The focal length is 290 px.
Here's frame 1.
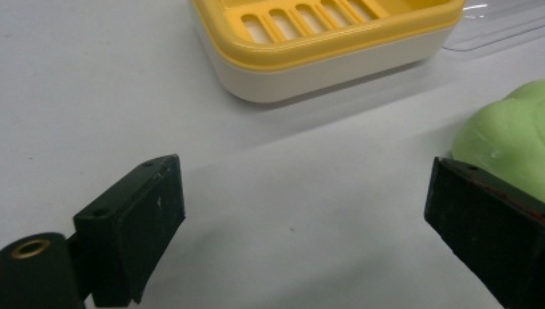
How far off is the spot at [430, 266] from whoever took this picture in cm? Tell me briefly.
16.2 cm from the camera.
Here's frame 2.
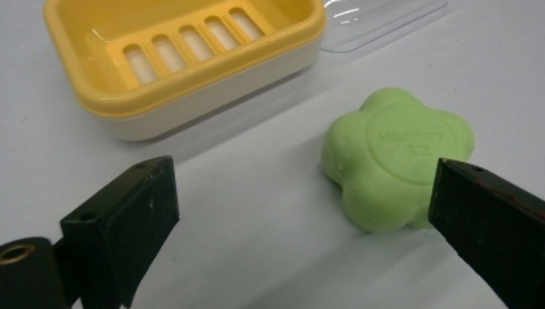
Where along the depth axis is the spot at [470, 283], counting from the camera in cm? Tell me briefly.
Depth: 17.9 cm.
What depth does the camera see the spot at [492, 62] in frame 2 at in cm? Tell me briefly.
Close to 27.9 cm.
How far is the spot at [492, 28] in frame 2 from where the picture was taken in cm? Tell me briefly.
Roughly 30.3 cm from the viewpoint.
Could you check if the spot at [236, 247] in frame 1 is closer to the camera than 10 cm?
no
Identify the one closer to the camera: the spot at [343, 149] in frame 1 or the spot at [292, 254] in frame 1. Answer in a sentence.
The spot at [292, 254] in frame 1 is closer.
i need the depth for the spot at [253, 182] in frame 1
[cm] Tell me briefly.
About 18.0 cm from the camera.
